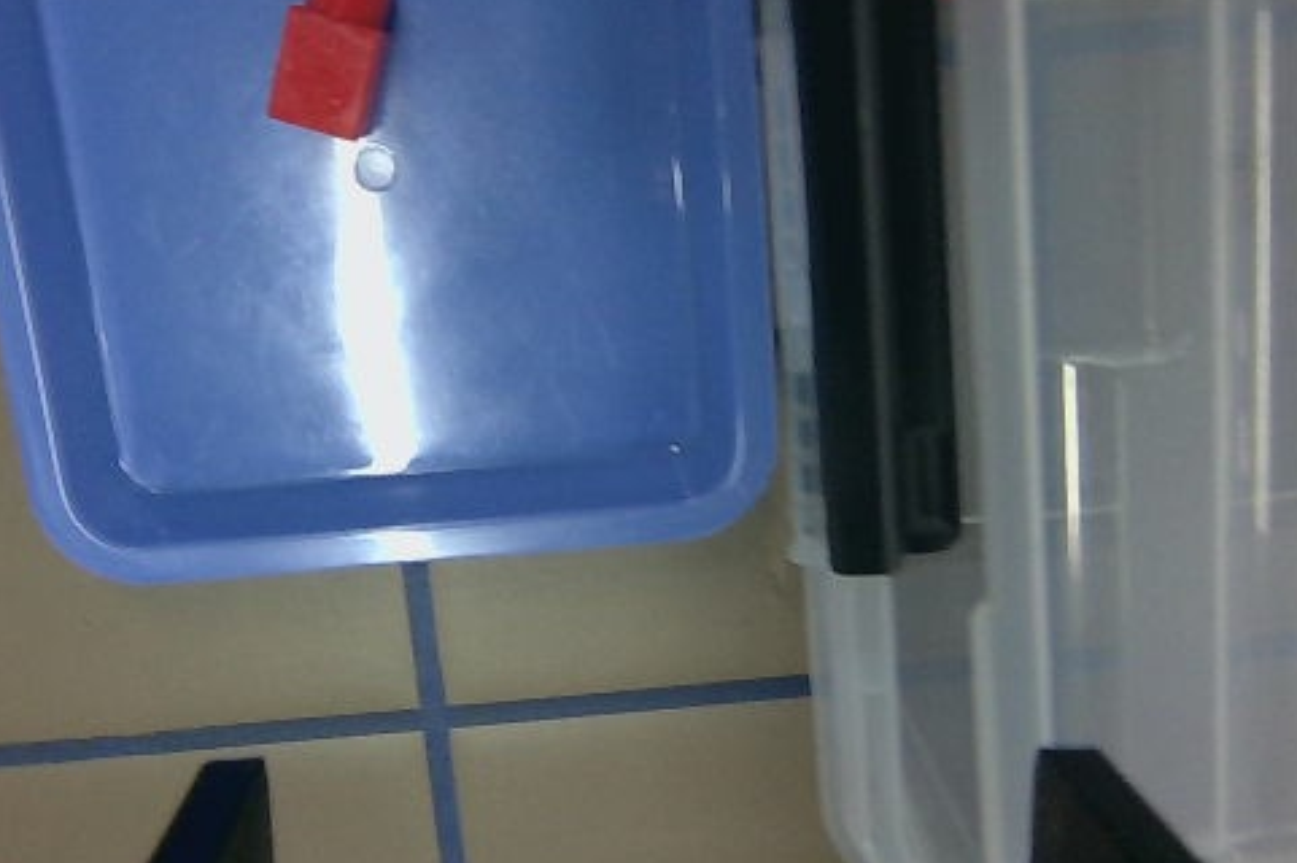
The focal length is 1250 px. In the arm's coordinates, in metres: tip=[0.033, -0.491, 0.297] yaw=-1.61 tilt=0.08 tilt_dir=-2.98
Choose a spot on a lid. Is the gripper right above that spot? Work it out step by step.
Lid: at (475, 327)
Where the gripper would land: (571, 330)
Error right in the picture: about -0.035 m
Error up in the picture: about 0.002 m
Picture right, in the arm's axes = (cos(yaw), sin(yaw)) = (cos(-1.61), sin(-1.61)) = (-0.039, -0.999)
Picture up, in the arm's axes = (-sin(yaw), cos(yaw)) = (0.999, -0.039)
Move = error right * picture right + error up * picture up = -0.035 * (-0.039, -0.999) + 0.002 * (0.999, -0.039) = (0.003, 0.035) m
Target = tip + move = (0.033, -0.491) + (0.003, 0.035) = (0.036, -0.456) m
Length of the move = sqrt(0.003^2 + 0.035^2) = 0.035 m
Lined up (within 0.02 m)? 0.035 >= 0.02, so no
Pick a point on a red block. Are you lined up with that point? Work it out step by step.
Red block: at (333, 44)
Where the gripper would land: (571, 330)
Error right in the picture: about -0.077 m
Error up in the picture: about 0.103 m
Picture right, in the arm's axes = (cos(yaw), sin(yaw)) = (cos(-1.61), sin(-1.61)) = (-0.039, -0.999)
Picture up, in the arm's axes = (-sin(yaw), cos(yaw)) = (0.999, -0.039)
Move = error right * picture right + error up * picture up = -0.077 * (-0.039, -0.999) + 0.103 * (0.999, -0.039) = (0.106, 0.073) m
Target = tip + move = (0.033, -0.491) + (0.106, 0.073) = (0.139, -0.418) m
Length of the move = sqrt(0.106^2 + 0.073^2) = 0.129 m
Lined up (within 0.02 m)? 0.129 >= 0.02, so no
